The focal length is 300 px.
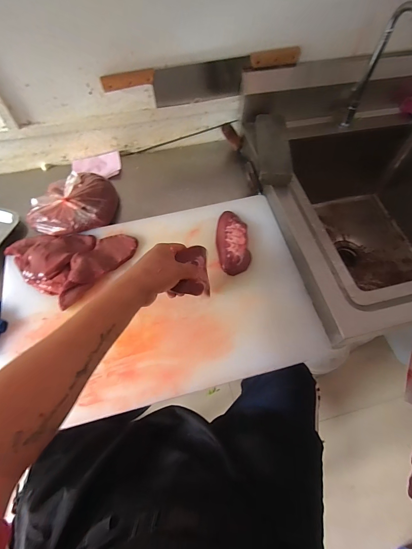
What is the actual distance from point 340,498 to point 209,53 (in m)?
1.489

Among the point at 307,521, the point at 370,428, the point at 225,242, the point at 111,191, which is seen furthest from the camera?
the point at 370,428

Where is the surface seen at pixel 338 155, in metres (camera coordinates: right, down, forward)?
(0.496, -0.448, 1.079)

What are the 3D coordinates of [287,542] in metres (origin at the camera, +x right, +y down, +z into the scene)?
(0.119, 0.386, 0.431)

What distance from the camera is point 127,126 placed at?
76.0 centimetres

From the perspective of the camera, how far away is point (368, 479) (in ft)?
3.510

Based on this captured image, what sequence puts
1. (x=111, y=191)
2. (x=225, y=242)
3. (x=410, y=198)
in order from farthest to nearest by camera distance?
(x=410, y=198) → (x=111, y=191) → (x=225, y=242)

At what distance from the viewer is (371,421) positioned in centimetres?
110.4

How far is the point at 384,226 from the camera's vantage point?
0.961 metres

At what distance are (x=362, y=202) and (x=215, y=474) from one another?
3.032ft

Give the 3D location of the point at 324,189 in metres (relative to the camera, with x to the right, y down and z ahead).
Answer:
(0.488, -0.350, 1.189)

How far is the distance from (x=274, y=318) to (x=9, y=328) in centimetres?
50.4

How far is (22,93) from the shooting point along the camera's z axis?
0.646 meters

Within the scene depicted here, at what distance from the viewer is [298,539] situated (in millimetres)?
438

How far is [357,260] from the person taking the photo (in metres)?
0.912

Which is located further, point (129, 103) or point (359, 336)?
point (129, 103)

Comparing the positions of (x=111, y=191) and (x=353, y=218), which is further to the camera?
(x=353, y=218)

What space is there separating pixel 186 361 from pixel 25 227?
20.07 inches

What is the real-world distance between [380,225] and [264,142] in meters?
0.549

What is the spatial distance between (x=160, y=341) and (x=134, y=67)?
61.5 cm

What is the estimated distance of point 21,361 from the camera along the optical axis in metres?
0.320

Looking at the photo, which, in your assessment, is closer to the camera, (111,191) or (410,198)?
(111,191)

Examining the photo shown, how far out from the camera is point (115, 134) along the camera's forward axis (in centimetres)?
77.6
